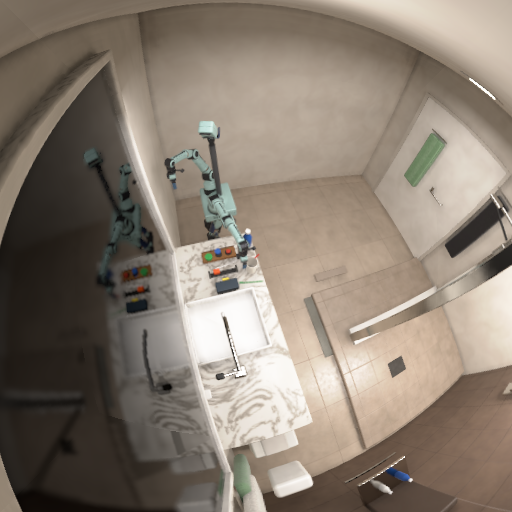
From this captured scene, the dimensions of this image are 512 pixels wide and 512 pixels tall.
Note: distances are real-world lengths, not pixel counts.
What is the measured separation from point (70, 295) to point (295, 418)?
1.576 m

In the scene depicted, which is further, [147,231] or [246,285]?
[246,285]

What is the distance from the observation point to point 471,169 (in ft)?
5.829

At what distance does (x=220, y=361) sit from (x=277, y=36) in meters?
2.942

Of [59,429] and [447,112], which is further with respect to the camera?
[447,112]

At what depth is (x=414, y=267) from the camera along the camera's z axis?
2.963 metres

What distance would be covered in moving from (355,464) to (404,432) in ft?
2.396

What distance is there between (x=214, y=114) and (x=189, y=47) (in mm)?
862

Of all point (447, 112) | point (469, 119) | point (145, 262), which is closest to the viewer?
point (145, 262)

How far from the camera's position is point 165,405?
0.594m

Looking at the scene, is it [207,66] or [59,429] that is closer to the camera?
[59,429]

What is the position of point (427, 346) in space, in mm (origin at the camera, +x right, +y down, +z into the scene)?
(2337, 1233, 2384)

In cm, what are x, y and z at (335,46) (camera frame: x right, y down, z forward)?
(88.1, -232.1, 171.3)

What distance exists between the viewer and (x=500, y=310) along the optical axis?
1.663 m

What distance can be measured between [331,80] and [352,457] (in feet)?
14.585

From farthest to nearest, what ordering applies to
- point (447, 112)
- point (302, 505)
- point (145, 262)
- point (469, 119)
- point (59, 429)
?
point (447, 112), point (469, 119), point (302, 505), point (145, 262), point (59, 429)

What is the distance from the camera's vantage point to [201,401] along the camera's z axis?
116.3 cm

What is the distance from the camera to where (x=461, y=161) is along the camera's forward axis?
6.174 ft

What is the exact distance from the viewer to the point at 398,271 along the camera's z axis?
290.3 cm

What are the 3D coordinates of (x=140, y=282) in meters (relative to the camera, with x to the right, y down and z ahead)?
(-0.410, 0.094, 0.750)

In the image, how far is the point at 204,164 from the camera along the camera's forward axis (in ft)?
6.342

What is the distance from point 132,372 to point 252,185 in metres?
3.339

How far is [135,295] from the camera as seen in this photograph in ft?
2.179
